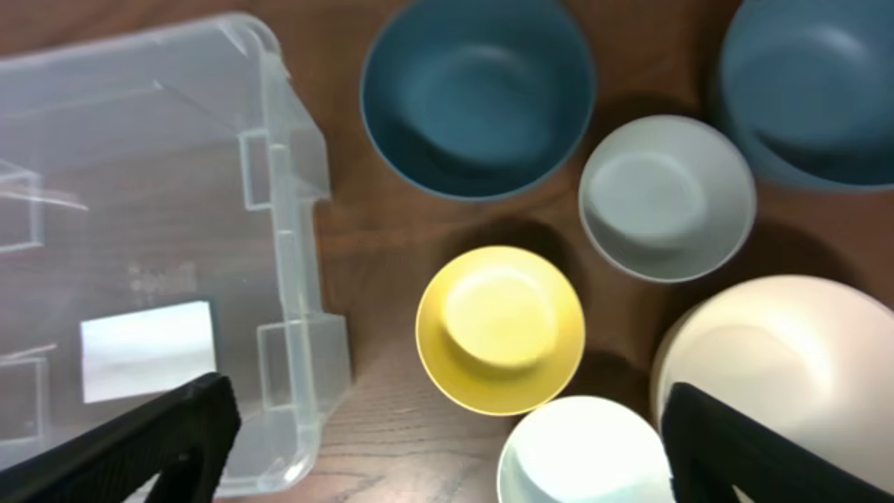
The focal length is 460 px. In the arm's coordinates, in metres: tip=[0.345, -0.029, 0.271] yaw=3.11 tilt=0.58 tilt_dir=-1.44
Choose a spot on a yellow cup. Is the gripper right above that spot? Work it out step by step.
Yellow cup: pixel (500, 333)
Where the gripper would land: (479, 342)
Offset right in the image ≈ 0.017 m
Offset up in the image ≈ 0.008 m
Image right, in the arm's axes = (cos(yaw), sin(yaw)) = (cos(3.11), sin(3.11)) = (-1.000, 0.032)
Image up, in the arm's axes = (-sin(yaw), cos(yaw)) = (-0.032, -1.000)
Move = offset right × image right + offset up × image up = 0.017 × (-1.000, 0.032) + 0.008 × (-0.032, -1.000) = (-0.017, -0.007) m
Target = tip + move = (0.345, -0.029) + (-0.017, -0.007) = (0.328, -0.036) m
Length of the move = √((-0.017)² + (-0.007)²) = 0.018 m
Lined up (within 0.02 m)? 0.018 < 0.02, so yes
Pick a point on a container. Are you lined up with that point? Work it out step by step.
Container: pixel (165, 172)
Where the gripper would land: (479, 342)
Offset right in the image ≈ -0.282 m
Offset up in the image ≈ 0.146 m
Image right, in the arm's axes = (cos(yaw), sin(yaw)) = (cos(3.11), sin(3.11)) = (-1.000, 0.032)
Image up, in the arm's axes = (-sin(yaw), cos(yaw)) = (-0.032, -1.000)
Move = offset right × image right + offset up × image up = -0.282 × (-1.000, 0.032) + 0.146 × (-0.032, -1.000) = (0.277, -0.155) m
Target = tip + move = (0.345, -0.029) + (0.277, -0.155) = (0.622, -0.184) m
Length of the move = √(0.277² + (-0.155)²) = 0.317 m
Lined up (within 0.02 m)? 0.317 ≥ 0.02, so no
